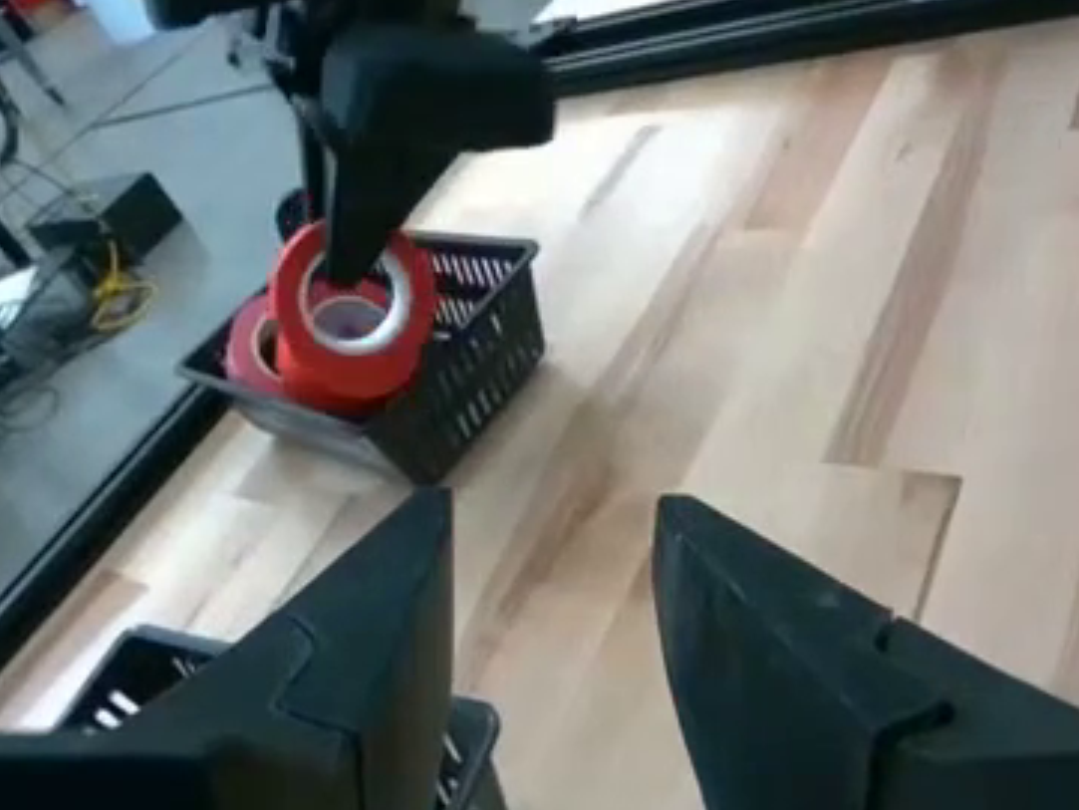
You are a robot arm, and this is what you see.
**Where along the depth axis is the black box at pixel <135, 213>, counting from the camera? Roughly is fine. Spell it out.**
three thousand four hundred eighty-two millimetres

